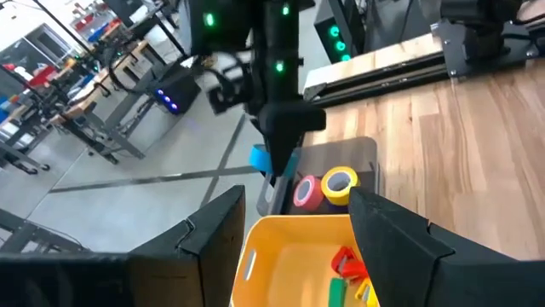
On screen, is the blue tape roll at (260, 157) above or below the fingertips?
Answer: above
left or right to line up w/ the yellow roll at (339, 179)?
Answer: right
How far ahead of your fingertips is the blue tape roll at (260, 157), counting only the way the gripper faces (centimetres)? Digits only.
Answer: 24.9
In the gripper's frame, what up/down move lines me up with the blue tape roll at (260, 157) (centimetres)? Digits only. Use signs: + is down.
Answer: 7.2
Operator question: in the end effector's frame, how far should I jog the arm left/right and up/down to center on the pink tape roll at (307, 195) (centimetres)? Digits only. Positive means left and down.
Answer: -4.5, 16.6
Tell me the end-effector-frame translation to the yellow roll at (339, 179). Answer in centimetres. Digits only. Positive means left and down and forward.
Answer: -9.6, 13.7, 32.0
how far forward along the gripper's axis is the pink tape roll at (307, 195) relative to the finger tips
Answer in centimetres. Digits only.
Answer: 31.8
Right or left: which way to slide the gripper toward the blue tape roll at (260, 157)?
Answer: left
